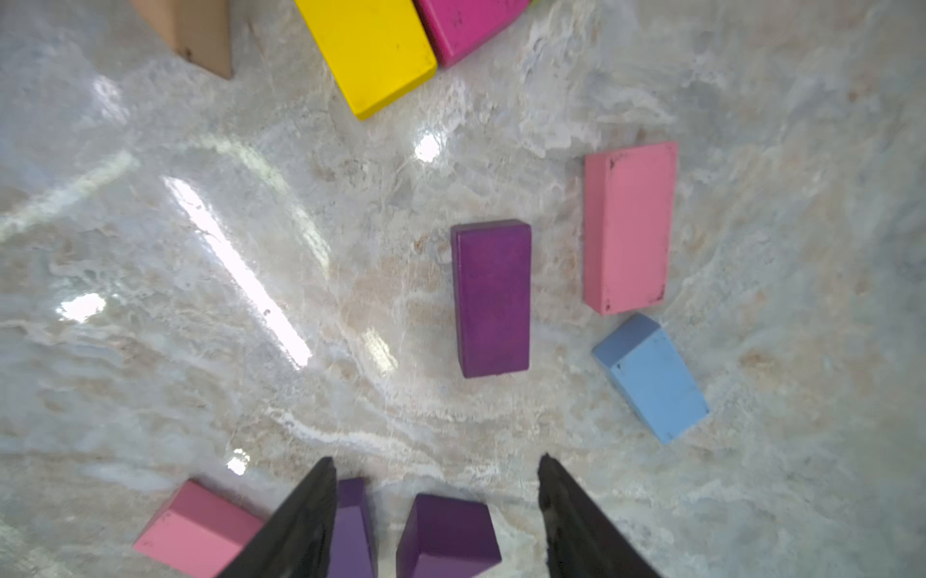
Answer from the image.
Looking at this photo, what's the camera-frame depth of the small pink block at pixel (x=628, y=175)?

11.9 centimeters

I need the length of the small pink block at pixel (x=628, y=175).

5.9 centimeters

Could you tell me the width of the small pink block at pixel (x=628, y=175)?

3.2 centimeters

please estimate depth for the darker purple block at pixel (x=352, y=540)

15.8 centimeters

